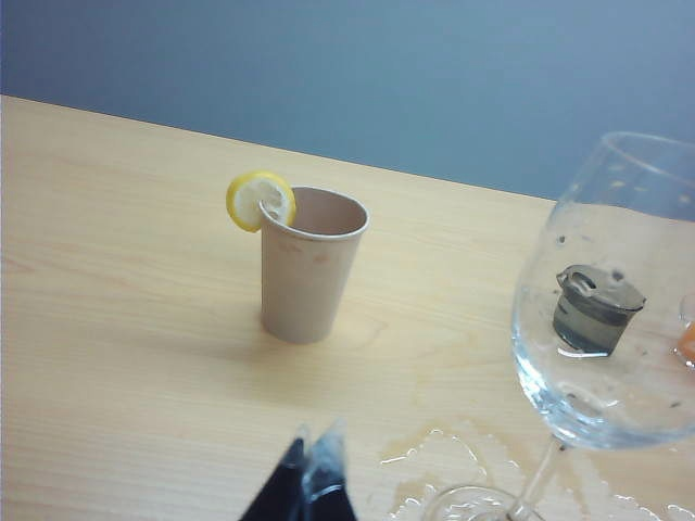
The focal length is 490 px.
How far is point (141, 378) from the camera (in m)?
0.294
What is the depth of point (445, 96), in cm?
66.6
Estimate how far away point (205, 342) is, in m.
0.331
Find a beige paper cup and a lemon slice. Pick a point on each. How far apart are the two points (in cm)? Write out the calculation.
Beige paper cup: at (310, 264), depth ≈ 30.6 cm
Lemon slice: at (262, 200), depth ≈ 31.9 cm
Offset in the image plane ≈ 5.2 cm
Depth offset = 31.9 − 30.6 = 1.3 cm
Straight-line distance = √(offset in the image plane² + depth offset²) = √(5.2² + 1.3²) = 5.4 cm
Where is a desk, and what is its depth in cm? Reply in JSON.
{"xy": [130, 325], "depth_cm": 33.2}
